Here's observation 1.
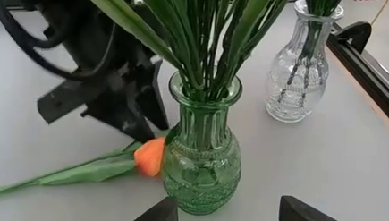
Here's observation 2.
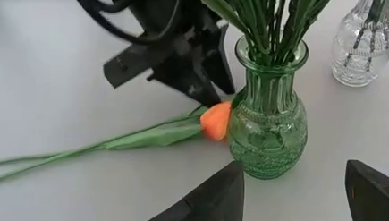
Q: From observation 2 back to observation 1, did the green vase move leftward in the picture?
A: yes
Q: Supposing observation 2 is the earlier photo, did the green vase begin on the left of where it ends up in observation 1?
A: no
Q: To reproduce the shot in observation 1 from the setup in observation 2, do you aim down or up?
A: up
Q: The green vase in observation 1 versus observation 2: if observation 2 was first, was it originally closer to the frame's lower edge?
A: no
